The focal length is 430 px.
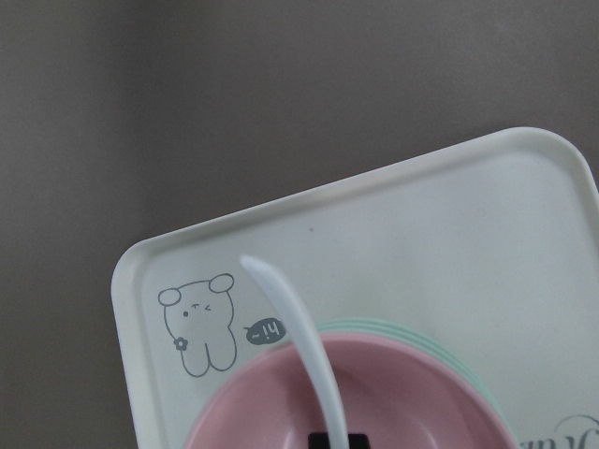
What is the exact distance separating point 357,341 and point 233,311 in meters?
0.126

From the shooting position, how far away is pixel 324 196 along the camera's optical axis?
0.907 ft

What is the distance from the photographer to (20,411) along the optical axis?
0.336 m

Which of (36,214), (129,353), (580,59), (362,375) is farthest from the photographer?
(36,214)

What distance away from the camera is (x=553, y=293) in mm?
237

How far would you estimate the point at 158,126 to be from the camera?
1.049ft

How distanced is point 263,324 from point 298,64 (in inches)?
6.90

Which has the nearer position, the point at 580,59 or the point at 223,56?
the point at 580,59

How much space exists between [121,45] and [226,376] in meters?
0.261

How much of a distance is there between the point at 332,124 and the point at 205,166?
0.095m

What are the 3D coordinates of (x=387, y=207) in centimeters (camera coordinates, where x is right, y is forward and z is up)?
(5.3, 26.6, 1.0)

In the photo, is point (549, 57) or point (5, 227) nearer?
point (549, 57)

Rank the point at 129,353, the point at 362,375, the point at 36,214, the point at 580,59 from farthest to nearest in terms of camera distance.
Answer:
the point at 36,214 → the point at 129,353 → the point at 580,59 → the point at 362,375

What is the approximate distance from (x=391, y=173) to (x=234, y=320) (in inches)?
5.53

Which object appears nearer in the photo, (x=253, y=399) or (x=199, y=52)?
(x=253, y=399)

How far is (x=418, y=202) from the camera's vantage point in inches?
10.29

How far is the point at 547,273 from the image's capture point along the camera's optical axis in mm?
239

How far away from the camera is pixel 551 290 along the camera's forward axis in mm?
237

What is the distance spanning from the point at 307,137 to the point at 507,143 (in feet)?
0.396

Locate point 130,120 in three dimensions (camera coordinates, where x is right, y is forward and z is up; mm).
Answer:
(-129, 328, 78)

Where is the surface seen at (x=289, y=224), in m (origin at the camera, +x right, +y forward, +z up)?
(-0.007, 0.284, -0.001)

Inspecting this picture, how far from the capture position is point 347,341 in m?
0.187

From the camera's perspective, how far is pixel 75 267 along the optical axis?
1.087 feet
